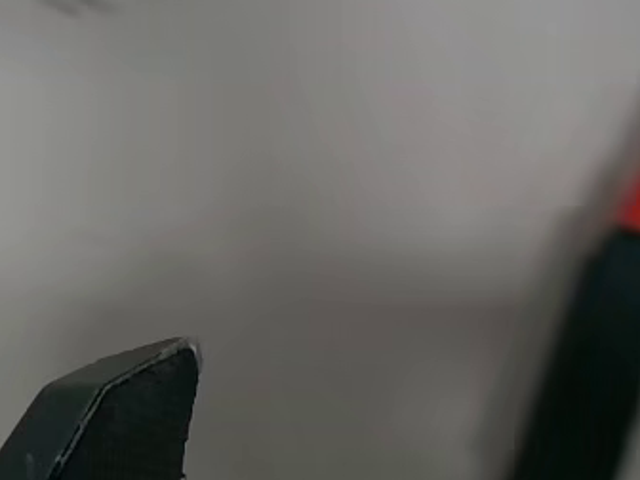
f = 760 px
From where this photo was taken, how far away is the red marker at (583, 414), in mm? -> Around 106 mm.
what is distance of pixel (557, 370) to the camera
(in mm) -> Around 109 mm.
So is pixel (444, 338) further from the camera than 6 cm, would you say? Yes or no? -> Yes.
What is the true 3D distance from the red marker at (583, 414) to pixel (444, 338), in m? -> Around 0.023 m.
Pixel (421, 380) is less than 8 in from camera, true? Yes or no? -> Yes.
